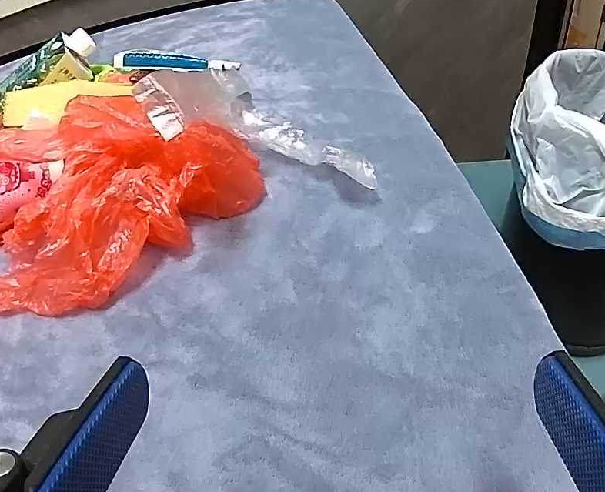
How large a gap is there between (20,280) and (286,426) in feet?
0.630

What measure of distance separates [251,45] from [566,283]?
0.432 meters

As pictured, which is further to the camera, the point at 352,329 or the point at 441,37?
the point at 441,37

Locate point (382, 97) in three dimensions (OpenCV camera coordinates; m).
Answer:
(0.069, -0.130, 0.400)

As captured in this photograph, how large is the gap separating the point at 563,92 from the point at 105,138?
475 mm

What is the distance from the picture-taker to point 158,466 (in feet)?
0.680

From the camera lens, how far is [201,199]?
11.66 inches

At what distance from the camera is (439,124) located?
1.138 metres

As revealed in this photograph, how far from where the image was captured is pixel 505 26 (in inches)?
37.39

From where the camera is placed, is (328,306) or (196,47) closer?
(328,306)

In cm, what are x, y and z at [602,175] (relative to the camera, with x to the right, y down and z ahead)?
(24.2, -5.6, 33.0)

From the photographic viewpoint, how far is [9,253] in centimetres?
28.6

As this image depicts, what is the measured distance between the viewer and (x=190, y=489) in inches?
7.83

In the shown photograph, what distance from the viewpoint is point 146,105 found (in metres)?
0.205

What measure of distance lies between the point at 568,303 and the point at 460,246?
273mm

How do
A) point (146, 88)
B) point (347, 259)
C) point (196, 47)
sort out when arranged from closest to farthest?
point (146, 88)
point (347, 259)
point (196, 47)

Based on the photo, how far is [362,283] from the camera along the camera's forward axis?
10.60 inches

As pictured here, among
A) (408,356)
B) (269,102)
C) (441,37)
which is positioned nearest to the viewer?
(408,356)

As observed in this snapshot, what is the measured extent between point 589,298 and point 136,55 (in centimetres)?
50.3

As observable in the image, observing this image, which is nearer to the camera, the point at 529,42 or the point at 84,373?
the point at 84,373

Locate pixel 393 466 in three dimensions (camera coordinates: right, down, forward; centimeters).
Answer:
(4.0, 10.1, 19.9)

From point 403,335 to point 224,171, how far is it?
146 mm

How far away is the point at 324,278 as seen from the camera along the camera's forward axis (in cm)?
27.5
